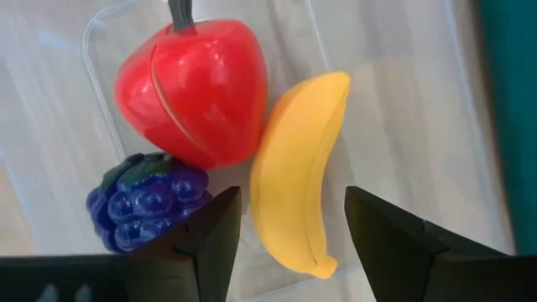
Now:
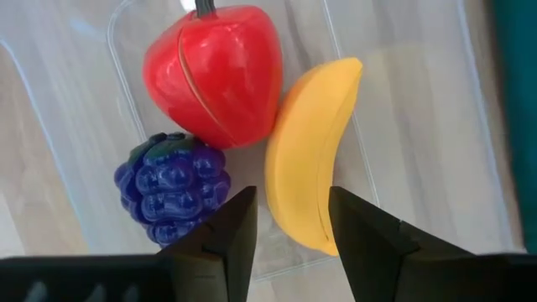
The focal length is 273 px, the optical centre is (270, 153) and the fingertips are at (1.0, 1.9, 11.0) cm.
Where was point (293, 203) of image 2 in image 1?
[280, 223]
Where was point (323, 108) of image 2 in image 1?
[310, 124]
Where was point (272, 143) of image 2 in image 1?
[257, 162]
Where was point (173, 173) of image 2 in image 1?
[149, 199]
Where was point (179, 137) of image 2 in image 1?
[157, 159]
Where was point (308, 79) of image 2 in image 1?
[293, 95]
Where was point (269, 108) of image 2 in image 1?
[253, 126]
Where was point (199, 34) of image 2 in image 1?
[175, 51]
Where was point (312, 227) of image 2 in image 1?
[299, 251]
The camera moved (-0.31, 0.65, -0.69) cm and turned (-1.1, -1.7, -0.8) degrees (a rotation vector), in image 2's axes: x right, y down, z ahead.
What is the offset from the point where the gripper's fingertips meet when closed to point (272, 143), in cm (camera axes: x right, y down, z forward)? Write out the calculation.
In image 1: (257, 162)
Lens distortion: small
Corrected for the turn = (257, 162) rotated by (1.1, 1.7, 0.8) degrees = (265, 157)
Disparity in y = 157 − 143 = 14 px
Pixels from centre = 157 − 153 = 4 px
Depth = (focal length × move down − pixels from centre × move ahead) / disparity = (273 × 0.65 − 4 × (-0.69)) / 14 = (177.45 − (-2.76)) / 14 = 180.21 / 14 = 12.9 cm
Right of the camera = (x − centre x) × depth / focal length = (272 − 270) × 12.9 / 273 = 0.1 cm
Down from the camera = (y − centre y) × depth / focal length = (143 − 153) × 12.9 / 273 = -0.5 cm
Offset = (right, down, depth) − fingertips = (0.1, -0.5, 12.9) − (1.0, 1.9, 11.0) = (-0.9, -2.4, 1.9) cm
Is that point where the fingertips would close? no
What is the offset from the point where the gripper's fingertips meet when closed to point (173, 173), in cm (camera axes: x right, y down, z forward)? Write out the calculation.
In image 1: (149, 199)
Lens distortion: small
Corrected for the turn = (149, 199) rotated by (1.1, 1.7, 0.8) degrees = (158, 191)
Disparity in y = 191 − 173 = 18 px
Pixels from centre = 191 − 153 = 38 px
Depth = (focal length × move down − pixels from centre × move ahead) / disparity = (273 × 0.65 − 38 × (-0.69)) / 18 = (177.45 − (-26.22)) / 18 = 203.67 / 18 = 11.3 cm
Right of the camera = (x − centre x) × depth / focal length = (173 − 270) × 11.3 / 273 = -4.0 cm
Down from the camera = (y − centre y) × depth / focal length = (173 − 153) × 11.3 / 273 = 0.8 cm
Offset = (right, down, depth) − fingertips = (-4.0, 0.8, 11.3) − (1.0, 1.9, 11.0) = (-5.0, -1.1, 0.3) cm
Is that point where the fingertips would close? no
